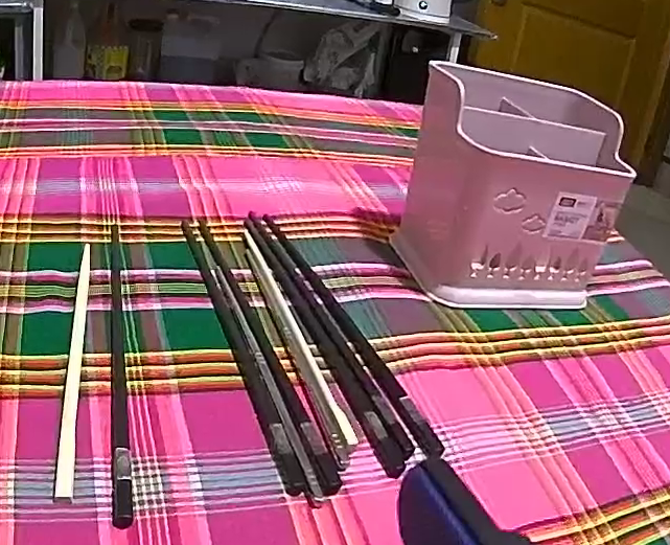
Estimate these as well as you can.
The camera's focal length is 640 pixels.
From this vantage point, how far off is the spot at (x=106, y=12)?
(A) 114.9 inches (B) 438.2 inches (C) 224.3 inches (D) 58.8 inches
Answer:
(D) 58.8 inches
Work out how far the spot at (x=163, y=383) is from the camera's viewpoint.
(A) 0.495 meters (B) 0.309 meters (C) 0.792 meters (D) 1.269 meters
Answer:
(B) 0.309 meters
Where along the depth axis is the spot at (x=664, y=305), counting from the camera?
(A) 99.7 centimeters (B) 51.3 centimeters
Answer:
(B) 51.3 centimeters
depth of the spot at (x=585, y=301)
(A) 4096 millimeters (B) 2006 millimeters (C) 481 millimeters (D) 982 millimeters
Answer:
(C) 481 millimeters
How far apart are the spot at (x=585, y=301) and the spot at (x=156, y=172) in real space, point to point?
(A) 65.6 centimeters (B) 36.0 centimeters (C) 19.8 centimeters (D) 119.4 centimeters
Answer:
(B) 36.0 centimeters
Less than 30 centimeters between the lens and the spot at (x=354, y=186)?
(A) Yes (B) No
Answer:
(B) No
